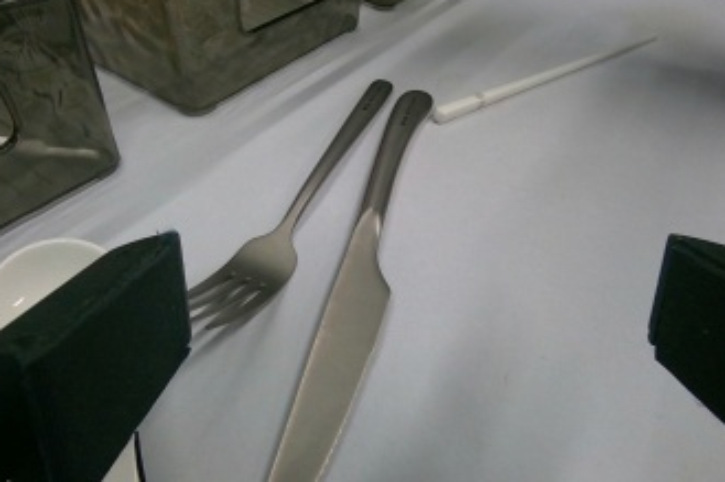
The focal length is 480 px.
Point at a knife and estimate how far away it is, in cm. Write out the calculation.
Pixel: (355, 307)
Endpoints: (335, 282), (387, 300)
Size in the image = √((387 - 335)² + (300 - 282)²) = 55 px
Real size ≈ 2.0 cm
Depth = focal length · real size / size in the image = 480 · 2.0 / 55 = 17.5 cm
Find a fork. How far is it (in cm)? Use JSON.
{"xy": [239, 289], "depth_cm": 17.2}
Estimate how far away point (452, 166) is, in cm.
23.7
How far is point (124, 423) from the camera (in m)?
0.071
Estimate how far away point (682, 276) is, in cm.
7.3
